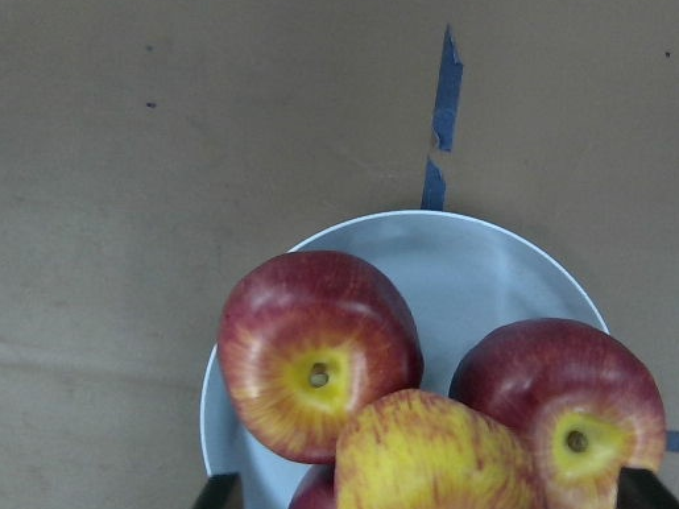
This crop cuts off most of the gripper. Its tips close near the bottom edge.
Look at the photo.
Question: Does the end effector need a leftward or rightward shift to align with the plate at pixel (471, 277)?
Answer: Right

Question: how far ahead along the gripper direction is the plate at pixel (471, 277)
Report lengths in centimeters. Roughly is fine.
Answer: 11 cm

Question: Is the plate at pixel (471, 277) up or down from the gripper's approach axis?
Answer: Up

